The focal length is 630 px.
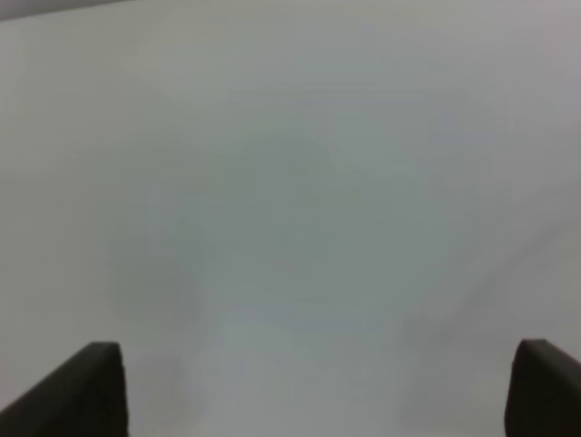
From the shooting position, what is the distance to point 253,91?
9.49 inches

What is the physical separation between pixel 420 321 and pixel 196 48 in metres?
0.13

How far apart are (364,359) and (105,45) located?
0.16m

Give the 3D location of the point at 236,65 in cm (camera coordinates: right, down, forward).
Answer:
(-2.1, -5.8, 24.6)

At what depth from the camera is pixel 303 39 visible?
0.811ft

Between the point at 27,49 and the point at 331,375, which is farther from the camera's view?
the point at 27,49

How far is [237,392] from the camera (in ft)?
0.67

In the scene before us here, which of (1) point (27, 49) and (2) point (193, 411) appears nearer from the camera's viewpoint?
(2) point (193, 411)

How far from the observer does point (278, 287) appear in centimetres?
21.4

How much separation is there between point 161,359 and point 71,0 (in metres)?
0.17

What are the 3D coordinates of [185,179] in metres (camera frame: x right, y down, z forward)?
(-0.038, -0.014, 0.231)

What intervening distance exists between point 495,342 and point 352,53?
117 mm

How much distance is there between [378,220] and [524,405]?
4.34 inches

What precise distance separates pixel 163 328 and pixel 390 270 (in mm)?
79

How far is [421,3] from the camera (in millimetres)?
248

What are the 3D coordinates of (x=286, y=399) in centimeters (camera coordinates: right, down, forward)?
(-0.1, 5.8, 20.2)

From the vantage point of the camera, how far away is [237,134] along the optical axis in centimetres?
23.6

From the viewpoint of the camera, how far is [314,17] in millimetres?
250

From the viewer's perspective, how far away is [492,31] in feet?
0.79

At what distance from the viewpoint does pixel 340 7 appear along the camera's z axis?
251 mm
